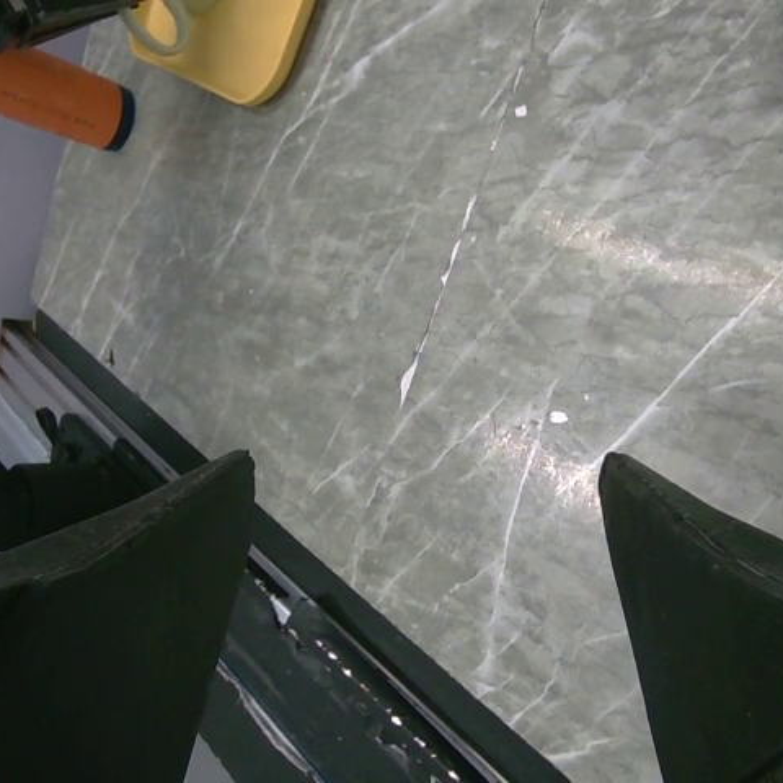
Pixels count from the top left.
### To get my fingers lined up with the yellow tray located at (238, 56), which way and how far do I move sideways, in cm? Tell me briefly.
Should be 14.0 cm to the left.

### From where this photo was taken, how far away is the yellow tray, in cm? Tell me briefly.
About 43.1 cm from the camera.

